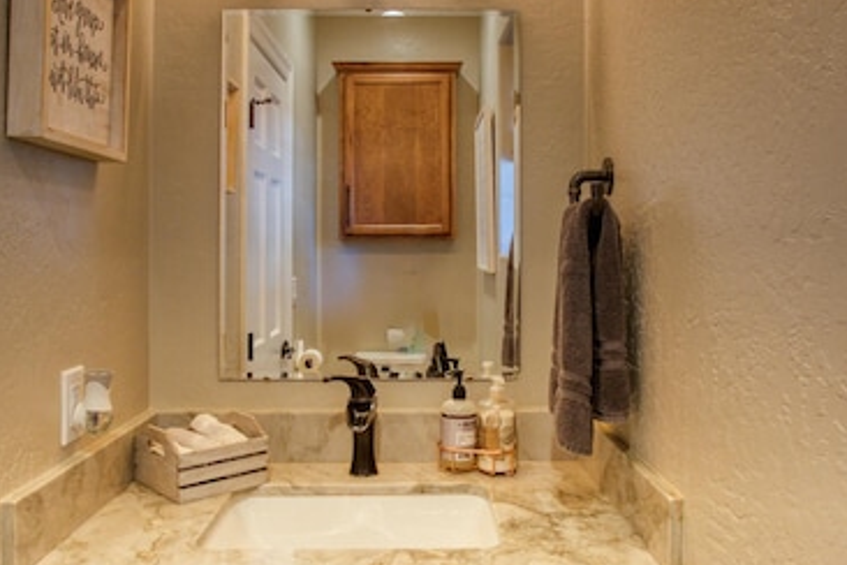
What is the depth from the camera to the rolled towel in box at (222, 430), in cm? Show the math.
Opposite edges: (196, 414), (244, 441)
Physical size across the line of sight ≈ 10.7 cm
Apparent size = sqrt((244 - 196)^2 + (441 - 414)^2) = 55 px
Focal length ≈ 910 px
Distance = focal length * physical size / apparent size = 910 * 10.7 / 55 = 177.0 cm
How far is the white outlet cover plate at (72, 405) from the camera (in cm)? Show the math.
Opposite edges: (71, 366), (71, 443)
Physical size across the line of sight ≈ 12.2 cm
Apparent size = 443 - 366 = 77 px
Distance = focal length * physical size / apparent size = 910 * 12.2 / 77 = 144.2 cm
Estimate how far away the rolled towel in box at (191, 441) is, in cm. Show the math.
Opposite edges: (165, 428), (215, 447)
Physical size across the line of sight ≈ 10.2 cm
Apparent size = sqrt((215 - 165)^2 + (447 - 428)^2) = 53 px
Distance = focal length * physical size / apparent size = 910 * 10.2 / 53 = 175.1 cm
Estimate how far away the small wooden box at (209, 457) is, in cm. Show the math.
Opposite edges: (133, 467), (268, 444)
Physical size across the line of sight ≈ 25.6 cm
Apparent size = sqrt((268 - 133)^2 + (467 - 444)^2) = 137 px
Distance = focal length * physical size / apparent size = 910 * 25.6 / 137 = 170.0 cm
